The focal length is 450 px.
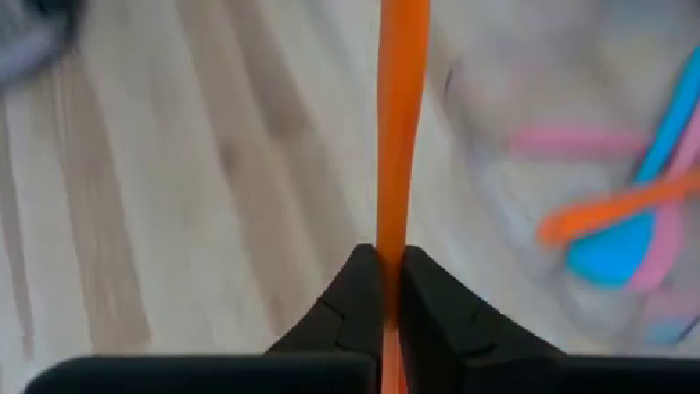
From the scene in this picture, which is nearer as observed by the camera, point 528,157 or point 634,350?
point 634,350

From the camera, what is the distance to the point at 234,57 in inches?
15.34

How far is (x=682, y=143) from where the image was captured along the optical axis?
0.308 meters

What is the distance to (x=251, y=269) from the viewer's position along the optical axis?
33.3 cm

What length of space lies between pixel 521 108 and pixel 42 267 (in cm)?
39.6

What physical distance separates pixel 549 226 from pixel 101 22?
0.429 m

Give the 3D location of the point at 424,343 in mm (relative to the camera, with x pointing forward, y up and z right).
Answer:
(73, -24, 12)

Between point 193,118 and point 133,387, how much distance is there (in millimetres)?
370

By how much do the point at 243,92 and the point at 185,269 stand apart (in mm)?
152

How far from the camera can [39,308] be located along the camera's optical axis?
34.6 centimetres

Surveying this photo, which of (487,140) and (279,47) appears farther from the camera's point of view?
(279,47)

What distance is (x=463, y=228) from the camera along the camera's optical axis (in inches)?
12.64

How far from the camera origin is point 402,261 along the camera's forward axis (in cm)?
9.6

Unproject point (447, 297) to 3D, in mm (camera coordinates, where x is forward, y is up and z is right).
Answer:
(76, -17, 16)

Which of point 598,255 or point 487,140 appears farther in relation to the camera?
point 487,140

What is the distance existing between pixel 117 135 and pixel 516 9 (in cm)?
35.2

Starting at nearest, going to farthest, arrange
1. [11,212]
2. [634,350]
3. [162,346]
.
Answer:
[634,350] → [162,346] → [11,212]

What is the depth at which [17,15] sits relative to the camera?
0.376 m

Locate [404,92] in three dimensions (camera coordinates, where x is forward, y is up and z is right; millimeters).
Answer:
(92, 22, 11)

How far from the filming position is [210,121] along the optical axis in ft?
1.228

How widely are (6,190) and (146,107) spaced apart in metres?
0.139

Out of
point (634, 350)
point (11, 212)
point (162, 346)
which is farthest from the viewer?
point (11, 212)

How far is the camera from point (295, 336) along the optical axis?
2.50 inches
